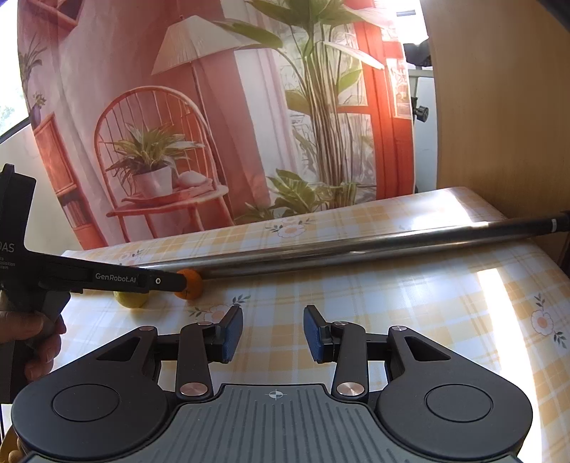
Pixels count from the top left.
farther from camera: the surface at (x=319, y=446) or the surface at (x=72, y=144)?
The surface at (x=72, y=144)
Please verify whether the lens is less than 500 millimetres from the surface at (x=292, y=346).
Yes
Identify whichever of the surface at (x=482, y=232) and the surface at (x=329, y=101) lies farther from the camera.
The surface at (x=329, y=101)
How much is the distance from the surface at (x=319, y=446) to the surface at (x=329, y=101) in millimetres?
624 millimetres
Depth of the surface at (x=358, y=354) from the viewer in millimetres?
74 millimetres
What's the depth to the surface at (x=201, y=94) in millimetres?
557 millimetres
